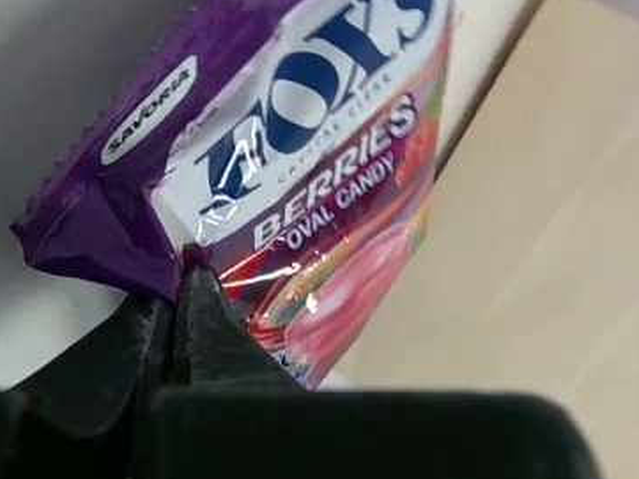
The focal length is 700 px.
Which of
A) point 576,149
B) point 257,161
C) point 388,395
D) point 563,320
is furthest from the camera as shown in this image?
point 563,320

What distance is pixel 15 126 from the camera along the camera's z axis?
0.343 feet

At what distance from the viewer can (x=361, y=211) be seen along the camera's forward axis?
0.16 m

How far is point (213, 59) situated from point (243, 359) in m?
0.05

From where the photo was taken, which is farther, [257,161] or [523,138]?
[523,138]

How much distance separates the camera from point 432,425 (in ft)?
0.12

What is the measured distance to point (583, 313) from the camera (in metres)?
0.39

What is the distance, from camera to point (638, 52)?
1.134 ft

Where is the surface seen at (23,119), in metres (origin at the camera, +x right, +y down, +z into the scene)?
(-0.047, -0.019, 0.105)

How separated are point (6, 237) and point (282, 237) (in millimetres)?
55

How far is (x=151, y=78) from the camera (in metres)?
0.11

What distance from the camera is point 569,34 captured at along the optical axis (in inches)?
13.91

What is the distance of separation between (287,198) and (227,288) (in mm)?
22

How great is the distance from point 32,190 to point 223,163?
0.03 m

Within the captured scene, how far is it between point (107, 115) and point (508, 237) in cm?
31.4

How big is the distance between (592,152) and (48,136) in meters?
0.31

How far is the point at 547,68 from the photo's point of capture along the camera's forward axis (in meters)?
0.36

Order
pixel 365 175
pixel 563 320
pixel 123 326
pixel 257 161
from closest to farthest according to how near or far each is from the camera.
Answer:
pixel 123 326, pixel 257 161, pixel 365 175, pixel 563 320

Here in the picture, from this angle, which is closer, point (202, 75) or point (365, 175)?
point (202, 75)

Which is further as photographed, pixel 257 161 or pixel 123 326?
pixel 257 161

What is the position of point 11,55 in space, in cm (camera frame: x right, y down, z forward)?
(-4.5, -2.7, 9.6)

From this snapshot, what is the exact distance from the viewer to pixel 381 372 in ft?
1.45

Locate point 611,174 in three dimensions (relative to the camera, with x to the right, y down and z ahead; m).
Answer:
(0.141, -0.033, 0.365)
